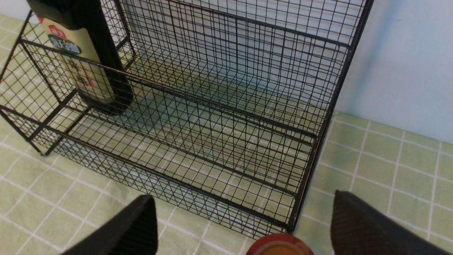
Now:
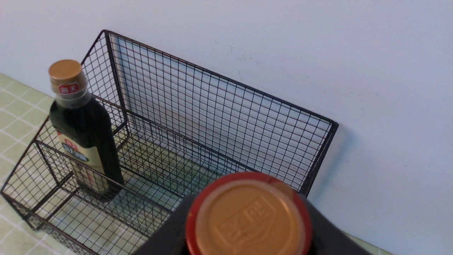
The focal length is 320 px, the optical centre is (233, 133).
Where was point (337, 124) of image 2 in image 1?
out of view
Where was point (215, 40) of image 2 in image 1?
out of view
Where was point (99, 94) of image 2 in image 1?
hidden
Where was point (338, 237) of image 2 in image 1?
on the gripper
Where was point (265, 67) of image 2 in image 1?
out of view
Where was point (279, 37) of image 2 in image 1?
out of view
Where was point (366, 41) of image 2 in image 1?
out of view
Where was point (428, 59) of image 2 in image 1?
out of view
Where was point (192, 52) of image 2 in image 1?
out of view
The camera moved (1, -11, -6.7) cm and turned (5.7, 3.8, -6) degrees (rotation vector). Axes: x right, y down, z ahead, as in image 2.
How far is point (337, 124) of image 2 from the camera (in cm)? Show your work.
Same point in image 1: out of view, so can't triangulate
Depth by eye ≈ 39.9 cm
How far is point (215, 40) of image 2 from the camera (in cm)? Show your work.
Same point in image 1: out of view, so can't triangulate
Depth by eye ≈ 39.7 cm
